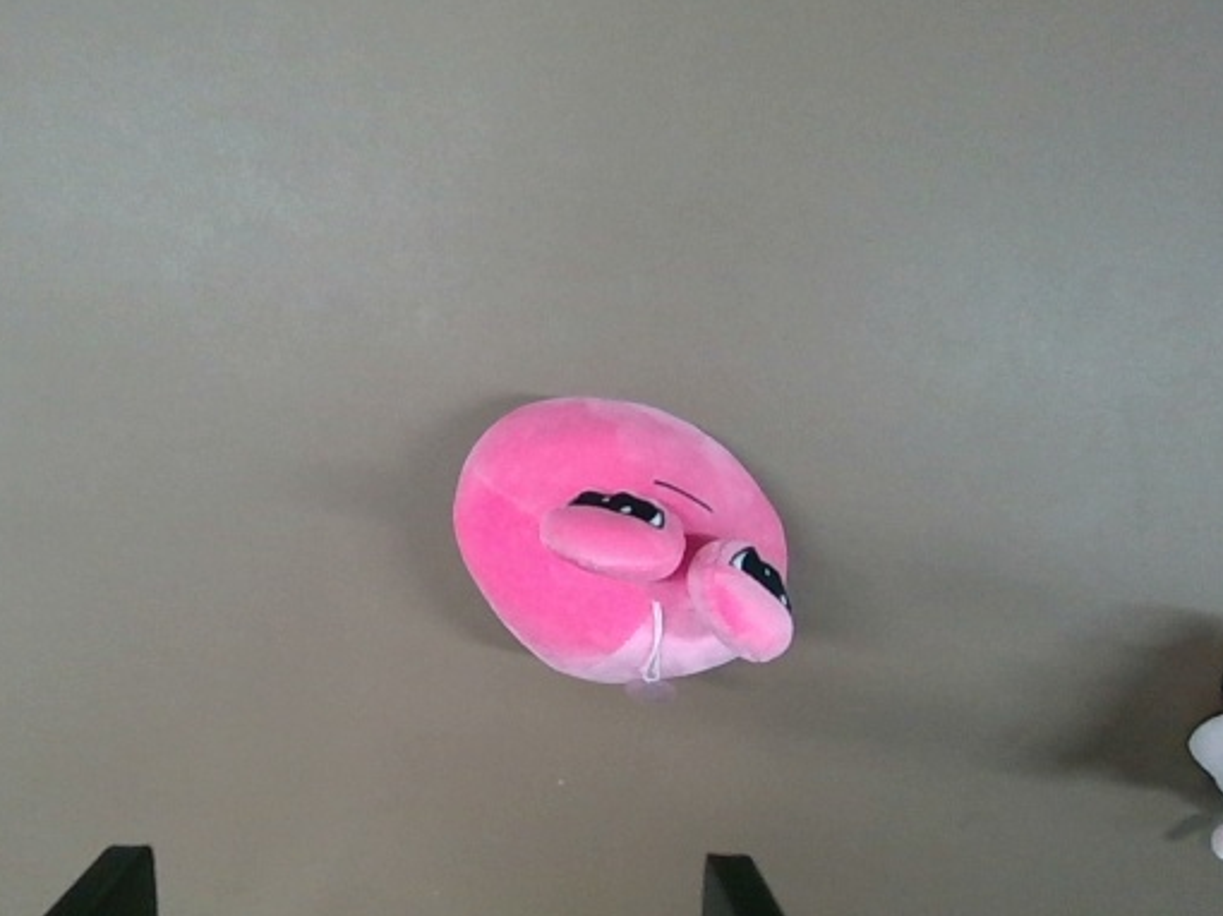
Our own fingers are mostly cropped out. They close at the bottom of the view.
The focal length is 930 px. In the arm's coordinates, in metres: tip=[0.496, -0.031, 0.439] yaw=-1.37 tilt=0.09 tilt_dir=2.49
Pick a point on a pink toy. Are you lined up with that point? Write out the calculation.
Pink toy: pixel (622, 545)
Going straight down, the gripper lands at: (513, 584)
Offset right in the picture ≈ 0.052 m
Offset up in the picture ≈ 0.030 m
Picture right, in the arm's axes = (cos(yaw), sin(yaw)) = (cos(-1.37), sin(-1.37)) = (0.199, -0.980)
Picture up, in the arm's axes = (-sin(yaw), cos(yaw)) = (0.980, 0.199)
Move = offset right × picture right + offset up × picture up = 0.052 × (0.199, -0.980) + 0.030 × (0.980, 0.199) = (0.040, -0.045) m
New position = tip + move = (0.496, -0.031) + (0.040, -0.045) = (0.536, -0.076) m
Distance to move = √(0.040² + (-0.045)²) = 0.060 m
Lined up (within 0.02 m)? 0.060 ≥ 0.02, so no
